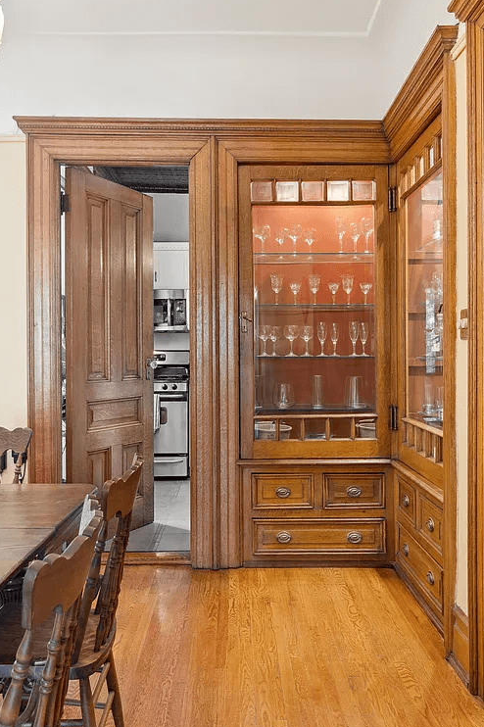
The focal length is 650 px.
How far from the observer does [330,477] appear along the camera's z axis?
3724 millimetres

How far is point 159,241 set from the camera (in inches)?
270

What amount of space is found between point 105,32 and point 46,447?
2342 mm

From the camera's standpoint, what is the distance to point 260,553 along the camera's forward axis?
3707 millimetres

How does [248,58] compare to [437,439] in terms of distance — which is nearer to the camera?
[437,439]

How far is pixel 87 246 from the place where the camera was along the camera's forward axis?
3838 millimetres

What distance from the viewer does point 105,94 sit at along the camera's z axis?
370 cm

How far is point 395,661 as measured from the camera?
260 cm

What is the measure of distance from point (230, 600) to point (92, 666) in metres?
1.60

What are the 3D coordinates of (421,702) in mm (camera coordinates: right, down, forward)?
(636, 1197, 2299)

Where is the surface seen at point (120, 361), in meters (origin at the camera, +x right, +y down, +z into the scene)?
(-0.77, -0.02, 4.10)

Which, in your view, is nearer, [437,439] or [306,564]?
[437,439]

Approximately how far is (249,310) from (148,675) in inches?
78.2

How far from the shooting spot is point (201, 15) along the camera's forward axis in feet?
11.4

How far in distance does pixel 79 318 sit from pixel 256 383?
109cm

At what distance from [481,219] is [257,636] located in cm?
194

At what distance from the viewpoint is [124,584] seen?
3.47 metres

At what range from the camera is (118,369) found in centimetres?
407

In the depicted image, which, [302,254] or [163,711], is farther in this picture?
[302,254]

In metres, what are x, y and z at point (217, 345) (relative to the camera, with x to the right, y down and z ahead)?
(-0.14, -0.10, 3.69)

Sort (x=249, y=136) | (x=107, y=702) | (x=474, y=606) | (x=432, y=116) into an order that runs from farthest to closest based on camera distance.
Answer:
(x=249, y=136), (x=432, y=116), (x=474, y=606), (x=107, y=702)

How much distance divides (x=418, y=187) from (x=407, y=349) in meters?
0.85

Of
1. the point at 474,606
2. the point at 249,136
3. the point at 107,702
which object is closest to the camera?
the point at 107,702
